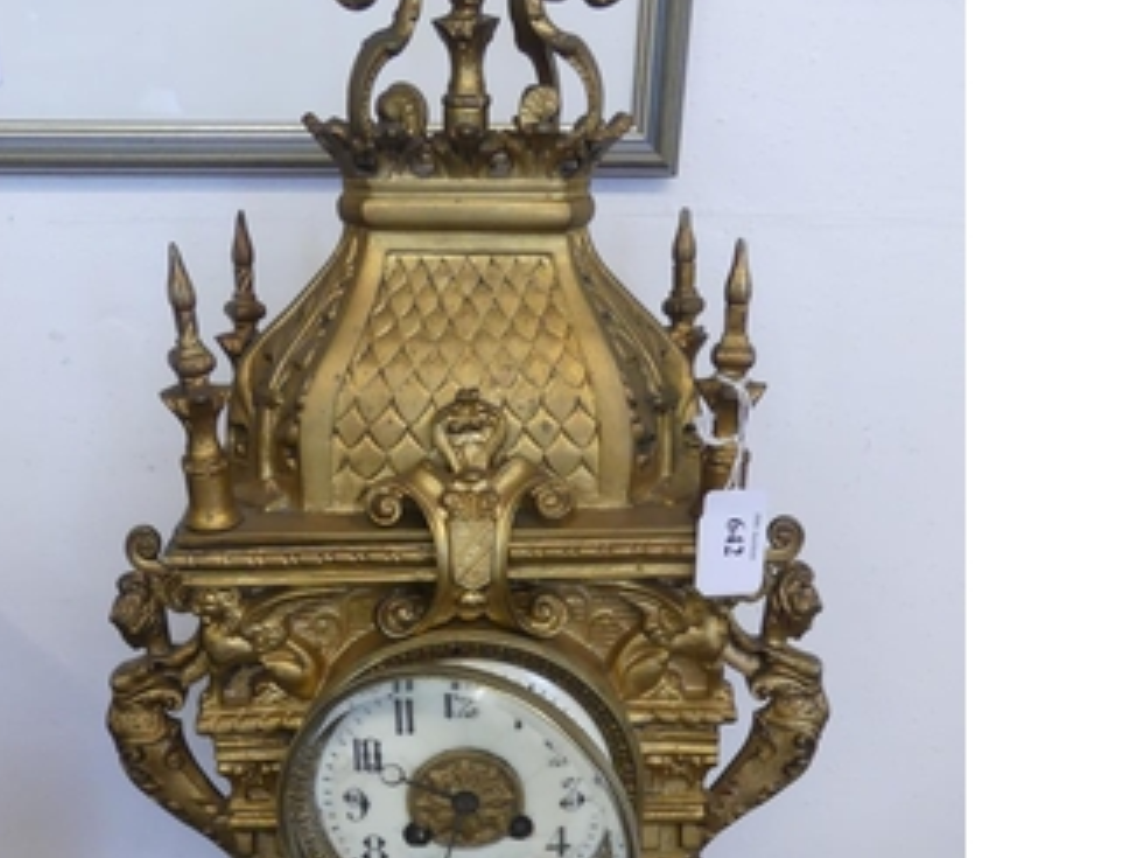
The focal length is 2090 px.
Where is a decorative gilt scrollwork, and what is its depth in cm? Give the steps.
Position in the image: (774, 688)
Opposite edges: (739, 817), (799, 527)
Apparent size = √((799 − 739)² + (817 − 527)²) = 296 px
Physical size ≈ 11.2 cm
Depth = focal length × physical size ÷ apparent size = 2090 × 11.2 ÷ 296 = 79.1 cm
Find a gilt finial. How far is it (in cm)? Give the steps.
Position in the image: (683, 292)
Opposite edges: (683, 208), (690, 362)
Apparent size = √((690 − 683)² + (362 − 208)²) = 154 px
Physical size ≈ 5.8 cm
Depth = focal length × physical size ÷ apparent size = 2090 × 5.8 ÷ 154 = 78.7 cm
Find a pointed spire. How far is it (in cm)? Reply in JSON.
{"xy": [467, 15], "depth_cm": 73.4}
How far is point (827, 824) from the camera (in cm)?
103.1
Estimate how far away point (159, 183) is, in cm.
89.8
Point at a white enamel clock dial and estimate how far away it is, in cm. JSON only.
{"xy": [463, 828], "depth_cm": 75.2}
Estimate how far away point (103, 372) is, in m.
0.926
